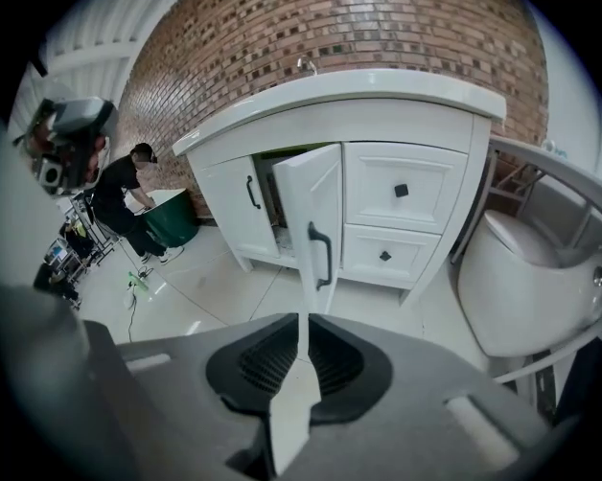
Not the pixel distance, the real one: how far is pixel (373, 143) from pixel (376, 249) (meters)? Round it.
0.31 meters.
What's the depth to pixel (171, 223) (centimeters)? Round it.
119 centimeters.
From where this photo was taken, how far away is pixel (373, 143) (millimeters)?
264 millimeters.
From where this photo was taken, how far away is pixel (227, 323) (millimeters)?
653 millimeters.
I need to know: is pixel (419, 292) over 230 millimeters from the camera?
Yes.
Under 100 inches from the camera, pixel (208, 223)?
Yes.
